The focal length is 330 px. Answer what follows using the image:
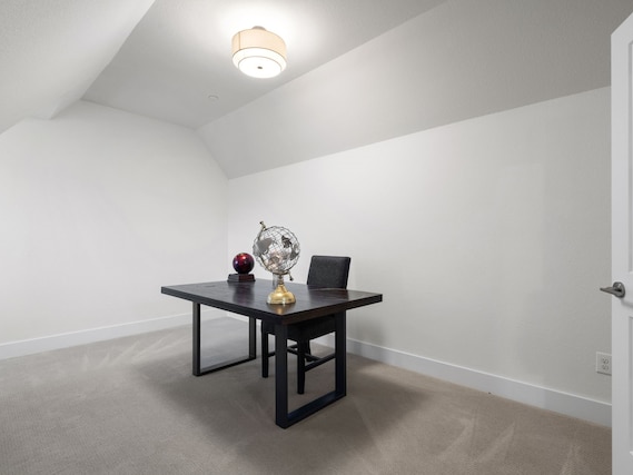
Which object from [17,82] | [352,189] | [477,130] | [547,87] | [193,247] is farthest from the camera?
[193,247]

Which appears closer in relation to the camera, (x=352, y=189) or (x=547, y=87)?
(x=547, y=87)

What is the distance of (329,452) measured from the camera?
162 centimetres

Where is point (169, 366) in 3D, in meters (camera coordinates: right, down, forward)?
(-1.24, 1.09, 2.81)

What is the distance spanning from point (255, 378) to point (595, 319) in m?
2.30

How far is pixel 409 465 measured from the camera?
151cm

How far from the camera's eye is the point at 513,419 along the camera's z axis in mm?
1886

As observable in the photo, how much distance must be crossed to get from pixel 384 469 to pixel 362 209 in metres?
2.12

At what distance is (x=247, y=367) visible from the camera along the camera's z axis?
278 centimetres

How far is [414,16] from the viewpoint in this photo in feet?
6.64

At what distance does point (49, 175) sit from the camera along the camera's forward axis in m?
3.33

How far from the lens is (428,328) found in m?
2.62

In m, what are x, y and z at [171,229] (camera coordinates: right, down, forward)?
(-1.82, -0.10, 4.20)

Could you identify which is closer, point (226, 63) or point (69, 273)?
point (226, 63)

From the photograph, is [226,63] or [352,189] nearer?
[226,63]

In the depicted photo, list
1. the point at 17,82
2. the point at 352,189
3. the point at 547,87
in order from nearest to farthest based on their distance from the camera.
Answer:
the point at 17,82 < the point at 547,87 < the point at 352,189

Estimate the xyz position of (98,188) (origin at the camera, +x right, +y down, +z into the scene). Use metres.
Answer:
(-2.36, -0.53, 3.65)

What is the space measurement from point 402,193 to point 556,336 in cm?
150

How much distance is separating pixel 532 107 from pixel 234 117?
9.61ft

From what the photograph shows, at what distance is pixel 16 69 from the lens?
149 centimetres

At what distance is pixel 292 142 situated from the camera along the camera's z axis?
3585 mm

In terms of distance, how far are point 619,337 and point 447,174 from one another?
1.56 metres

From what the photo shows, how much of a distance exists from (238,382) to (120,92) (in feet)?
9.77
